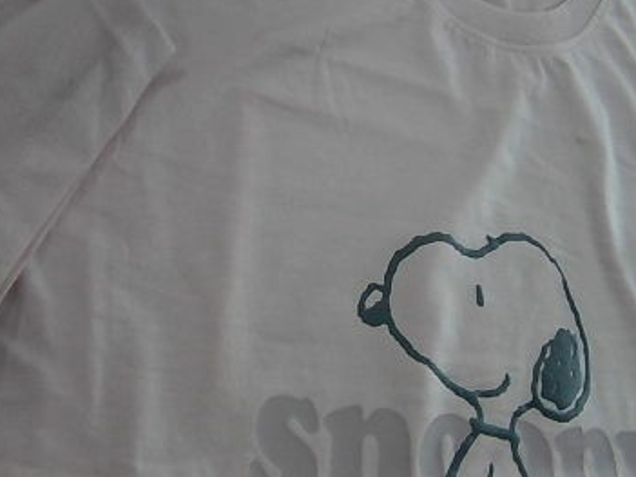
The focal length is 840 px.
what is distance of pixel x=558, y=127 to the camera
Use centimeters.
39.5
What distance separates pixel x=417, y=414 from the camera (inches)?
12.4
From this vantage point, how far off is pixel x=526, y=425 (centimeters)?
34.1
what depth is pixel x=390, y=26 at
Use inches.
13.9
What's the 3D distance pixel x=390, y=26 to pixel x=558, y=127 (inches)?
3.9
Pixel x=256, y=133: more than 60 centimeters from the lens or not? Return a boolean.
False
